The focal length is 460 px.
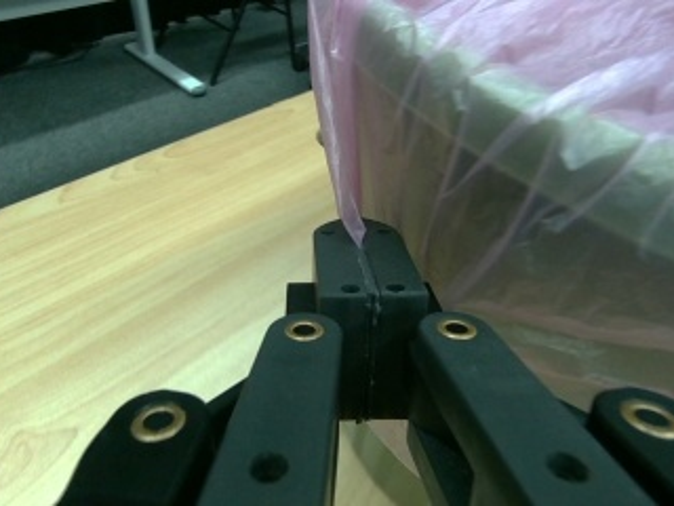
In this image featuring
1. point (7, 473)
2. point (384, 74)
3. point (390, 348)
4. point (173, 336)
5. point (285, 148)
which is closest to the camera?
point (390, 348)

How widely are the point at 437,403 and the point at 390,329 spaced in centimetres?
1.9

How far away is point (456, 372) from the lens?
66 mm

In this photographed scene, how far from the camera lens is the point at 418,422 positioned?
82mm

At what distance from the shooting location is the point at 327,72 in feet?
0.416

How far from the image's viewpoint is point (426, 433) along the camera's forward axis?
7.9 centimetres

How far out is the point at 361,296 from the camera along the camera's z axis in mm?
85

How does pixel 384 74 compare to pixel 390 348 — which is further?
pixel 384 74

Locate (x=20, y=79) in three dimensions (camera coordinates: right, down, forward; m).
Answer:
(-1.171, -0.642, 1.623)

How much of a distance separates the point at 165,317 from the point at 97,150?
135.0 centimetres

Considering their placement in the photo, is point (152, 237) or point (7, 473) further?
point (152, 237)

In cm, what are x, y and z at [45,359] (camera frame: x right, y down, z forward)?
(-15.4, 5.6, 23.3)

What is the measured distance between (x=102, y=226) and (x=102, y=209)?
0.73 inches

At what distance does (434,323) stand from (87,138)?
1.626 metres

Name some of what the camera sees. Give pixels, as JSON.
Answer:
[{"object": "bin wall", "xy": [552, 275]}]

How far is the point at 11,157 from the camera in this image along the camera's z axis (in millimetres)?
1317

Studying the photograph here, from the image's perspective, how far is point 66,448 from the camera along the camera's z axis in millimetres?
204

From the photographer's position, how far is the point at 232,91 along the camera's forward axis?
174.6 cm
